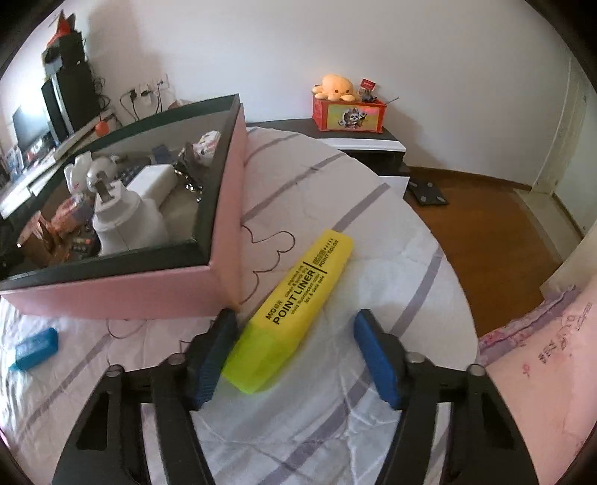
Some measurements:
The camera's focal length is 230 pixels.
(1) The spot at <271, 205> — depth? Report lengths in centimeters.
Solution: That's 17 centimeters.
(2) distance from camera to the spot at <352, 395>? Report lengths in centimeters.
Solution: Maybe 9 centimeters.
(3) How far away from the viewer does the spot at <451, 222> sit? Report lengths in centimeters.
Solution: I'd estimate 114 centimeters.
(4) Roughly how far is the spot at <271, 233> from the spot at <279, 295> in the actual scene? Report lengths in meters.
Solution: 0.05 meters or so.
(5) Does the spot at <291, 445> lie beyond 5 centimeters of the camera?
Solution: yes
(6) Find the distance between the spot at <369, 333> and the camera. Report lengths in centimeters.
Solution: Estimated at 9 centimeters.
